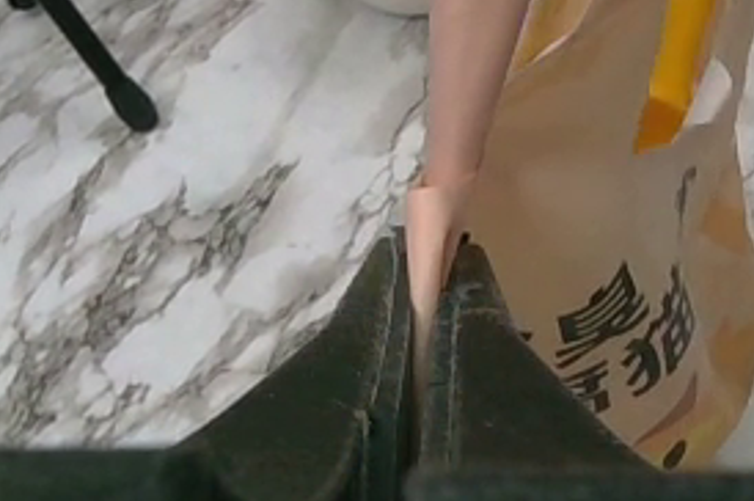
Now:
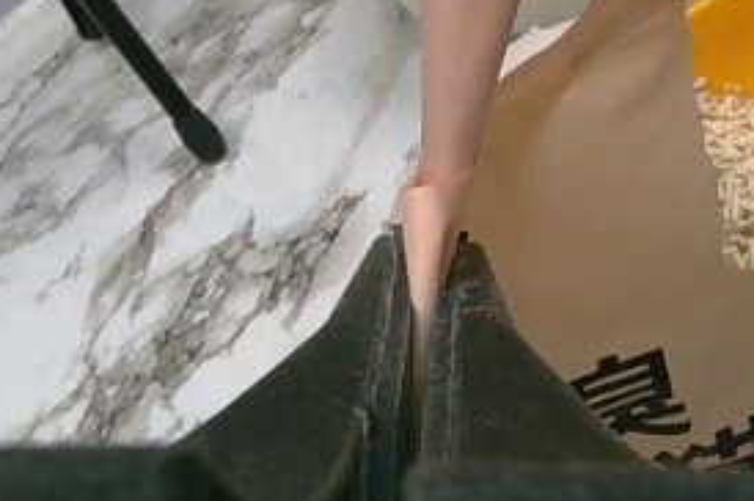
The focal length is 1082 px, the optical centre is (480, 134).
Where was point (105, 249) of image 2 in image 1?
[35, 216]
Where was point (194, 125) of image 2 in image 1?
[126, 95]
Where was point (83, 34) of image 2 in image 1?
[13, 3]
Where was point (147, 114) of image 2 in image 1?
[78, 83]
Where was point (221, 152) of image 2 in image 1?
[153, 122]
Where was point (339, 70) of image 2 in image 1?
[272, 43]
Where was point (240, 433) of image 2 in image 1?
on the gripper
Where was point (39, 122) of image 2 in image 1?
out of view
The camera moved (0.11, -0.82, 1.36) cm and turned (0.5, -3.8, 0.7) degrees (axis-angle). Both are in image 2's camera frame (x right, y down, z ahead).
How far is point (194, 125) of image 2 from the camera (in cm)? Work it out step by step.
Same point in image 1: (126, 95)
Lens distortion: small
Corrected for the turn = (126, 95) rotated by (-0.5, 3.8, -0.7) degrees = (204, 109)
Shift in y = 109 - 125 = -16 px
Pixels from centre = 109 - 134 = -25 px
Depth = (focal length * move down - pixels from centre * move ahead) / shift = (1082 * (-0.82) - (-25) * 1.36) / (-16) = (-887.24 - (-34)) / (-16) = -853.24 / (-16) = 53.3 cm
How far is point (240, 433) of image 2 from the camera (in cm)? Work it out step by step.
Same point in image 1: it moves with the camera, so can't triangulate
Depth by eye ~ 8.4 cm
